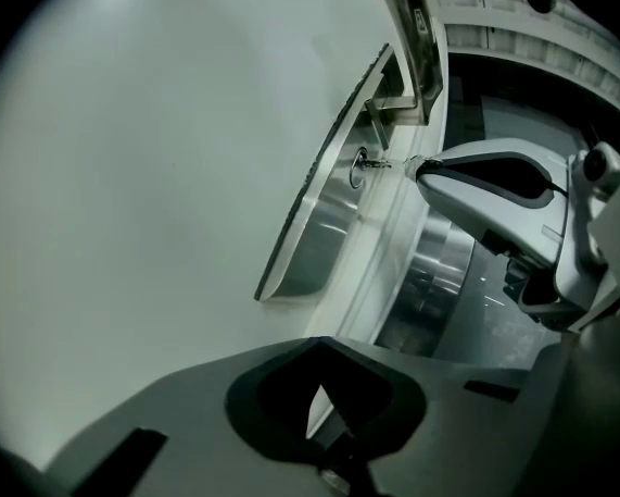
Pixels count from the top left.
(1) What depth would a depth sensor at the camera report for the keyhole located at (358, 172), in centimetres? No need to be exact.
Solution: Approximately 13 centimeters.
(2) distance from camera to the spot at (389, 288), in centimetres? No need to be exact.
Solution: Estimated at 20 centimeters.
(3) Can you tell how far the spot at (340, 259) is from the camera, in centimetres? No need to be exact.
Solution: The depth is 16 centimeters.
(4) The keyhole located at (358, 172) to the spot at (239, 243), how far, in centimetres? No need to be exact.
Solution: Straight line: 11 centimeters.
(5) Let me know the depth of the spot at (304, 325). [centimetres] No need to be exact.
Solution: 16 centimeters or so.
(6) Judging by depth only, is the spot at (191, 307) nearer to the viewer than the spot at (337, 325)?
Solution: yes
(7) how far is it the spot at (337, 325) to the spot at (304, 325)
[centimetres] No need to be exact.
Solution: Somewhere around 3 centimeters.
(8) How far back from the lens is the spot at (239, 243), in centimetres? No need to be exact.
Solution: Close to 9 centimeters.
